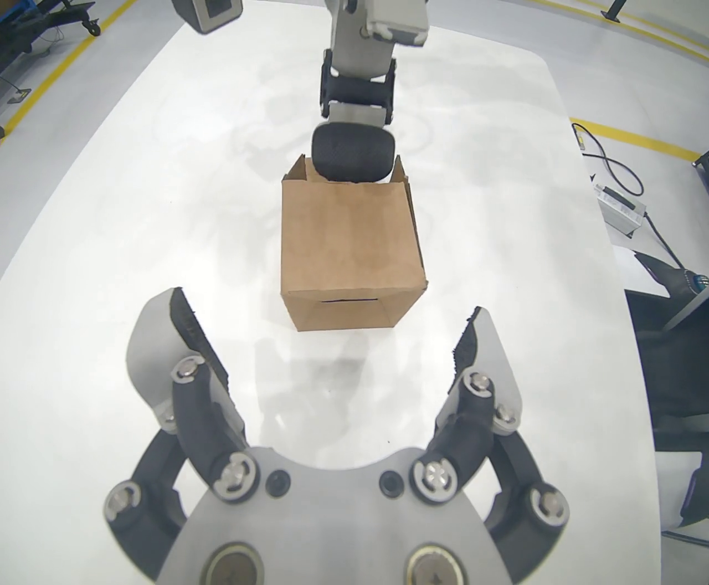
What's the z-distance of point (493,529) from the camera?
63 mm
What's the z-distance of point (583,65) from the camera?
1477 mm
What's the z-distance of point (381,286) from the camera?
148 mm
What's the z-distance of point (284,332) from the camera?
214 mm
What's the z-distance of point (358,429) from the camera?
191 mm
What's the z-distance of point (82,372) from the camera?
191 mm
